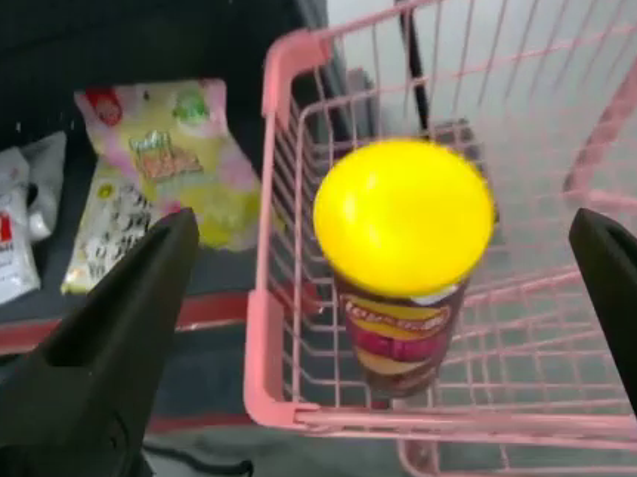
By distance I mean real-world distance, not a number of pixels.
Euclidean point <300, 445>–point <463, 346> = 41 centimeters
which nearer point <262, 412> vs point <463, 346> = Point <262, 412>
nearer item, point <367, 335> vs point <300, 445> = Point <367, 335>
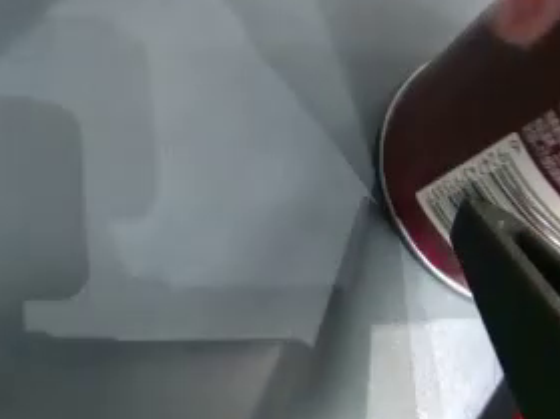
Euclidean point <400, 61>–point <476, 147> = 5 centimeters
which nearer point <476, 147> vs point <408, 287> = Point <476, 147>
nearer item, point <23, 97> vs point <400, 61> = Point <23, 97>
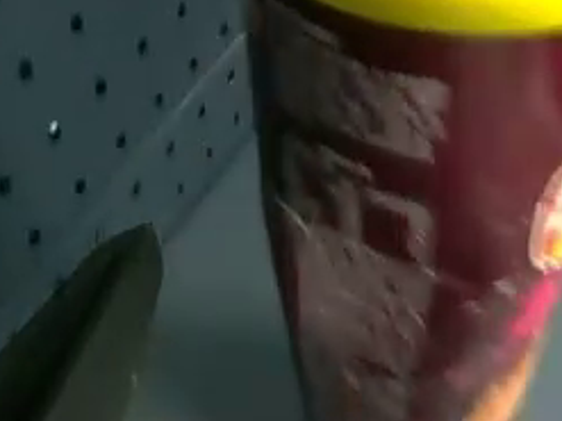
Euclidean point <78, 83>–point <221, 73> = 10 centimeters
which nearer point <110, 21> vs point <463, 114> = Point <463, 114>
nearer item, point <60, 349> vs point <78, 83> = Point <60, 349>
